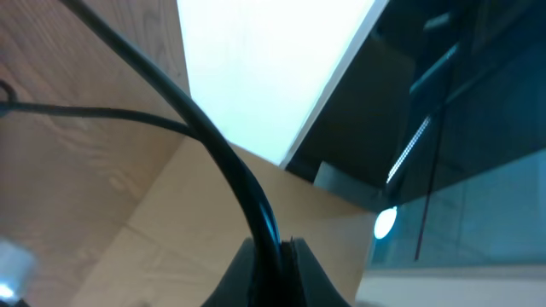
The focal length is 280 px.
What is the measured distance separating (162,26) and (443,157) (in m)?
1.247

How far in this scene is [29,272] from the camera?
1.767ft

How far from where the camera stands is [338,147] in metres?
1.078

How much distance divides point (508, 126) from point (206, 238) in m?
1.215

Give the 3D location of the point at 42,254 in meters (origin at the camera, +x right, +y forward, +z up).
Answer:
(-0.464, 0.546, -0.200)

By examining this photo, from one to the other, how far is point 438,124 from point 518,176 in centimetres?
37.7

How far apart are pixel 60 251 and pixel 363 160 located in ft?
3.208

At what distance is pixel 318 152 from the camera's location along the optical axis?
3.527ft

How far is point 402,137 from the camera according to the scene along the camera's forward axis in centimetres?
114.2

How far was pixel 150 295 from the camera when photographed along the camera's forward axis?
0.805 metres

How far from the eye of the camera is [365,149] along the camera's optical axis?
3.615 ft

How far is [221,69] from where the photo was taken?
74.3cm

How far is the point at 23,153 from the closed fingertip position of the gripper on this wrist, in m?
0.476

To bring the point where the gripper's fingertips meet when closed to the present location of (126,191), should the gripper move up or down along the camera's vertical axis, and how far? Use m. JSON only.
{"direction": "down", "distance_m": 0.071}

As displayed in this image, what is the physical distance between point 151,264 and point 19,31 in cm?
71.0

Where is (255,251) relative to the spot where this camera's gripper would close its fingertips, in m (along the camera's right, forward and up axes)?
(-0.005, -0.014, 0.005)

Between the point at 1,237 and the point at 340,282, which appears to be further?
the point at 340,282

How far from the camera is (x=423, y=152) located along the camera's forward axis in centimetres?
121.2

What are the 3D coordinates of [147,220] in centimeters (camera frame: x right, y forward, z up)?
(-40.9, 88.2, -21.3)

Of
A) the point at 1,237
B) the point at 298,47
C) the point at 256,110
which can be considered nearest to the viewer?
the point at 1,237

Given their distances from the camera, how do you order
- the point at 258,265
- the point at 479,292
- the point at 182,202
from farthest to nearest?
the point at 479,292 → the point at 182,202 → the point at 258,265

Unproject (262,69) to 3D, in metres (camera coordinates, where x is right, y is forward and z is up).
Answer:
(-0.032, 0.687, 0.209)

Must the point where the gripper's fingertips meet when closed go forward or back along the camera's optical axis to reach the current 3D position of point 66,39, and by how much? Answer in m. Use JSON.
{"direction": "forward", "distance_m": 0.283}

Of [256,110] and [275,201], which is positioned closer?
[256,110]

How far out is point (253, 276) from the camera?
7.3cm

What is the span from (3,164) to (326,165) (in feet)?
3.002
